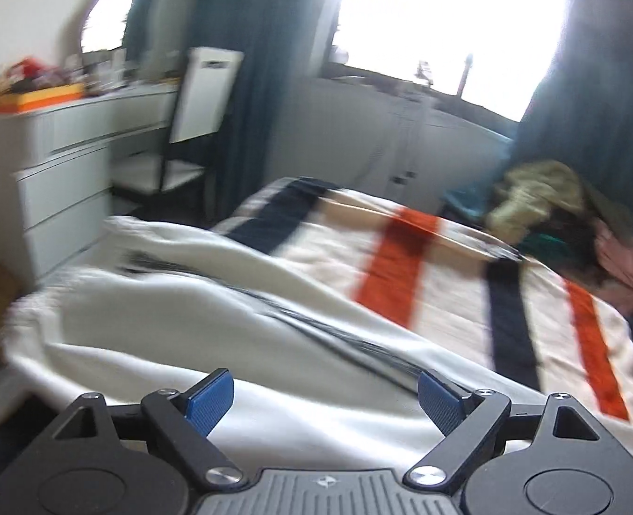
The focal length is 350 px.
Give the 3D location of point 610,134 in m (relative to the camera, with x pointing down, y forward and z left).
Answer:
(-0.679, 1.224, -1.469)

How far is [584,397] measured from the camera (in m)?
0.377

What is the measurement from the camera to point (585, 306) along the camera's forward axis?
1.927 feet

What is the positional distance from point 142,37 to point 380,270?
1622mm

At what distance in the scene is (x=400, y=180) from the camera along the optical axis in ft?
5.503

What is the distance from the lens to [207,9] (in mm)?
1518

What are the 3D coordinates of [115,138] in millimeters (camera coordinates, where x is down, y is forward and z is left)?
(-431, 1031, 701)

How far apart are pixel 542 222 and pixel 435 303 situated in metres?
1.039

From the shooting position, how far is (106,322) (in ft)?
0.857

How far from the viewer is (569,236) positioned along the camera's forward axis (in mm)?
1156

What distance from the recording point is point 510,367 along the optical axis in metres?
0.409

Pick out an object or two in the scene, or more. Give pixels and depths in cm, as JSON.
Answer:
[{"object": "white garment", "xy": [193, 292], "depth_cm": 29.1}, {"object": "striped blanket", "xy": [422, 264], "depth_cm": 57.5}]

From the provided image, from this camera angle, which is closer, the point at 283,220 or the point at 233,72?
the point at 283,220

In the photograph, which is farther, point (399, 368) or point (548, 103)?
point (548, 103)

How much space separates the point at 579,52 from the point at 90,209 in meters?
2.205

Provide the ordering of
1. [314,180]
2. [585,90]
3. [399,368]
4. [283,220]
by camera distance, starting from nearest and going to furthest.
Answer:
[399,368] → [283,220] → [314,180] → [585,90]

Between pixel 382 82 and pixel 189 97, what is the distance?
1021 millimetres

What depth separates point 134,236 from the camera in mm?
348
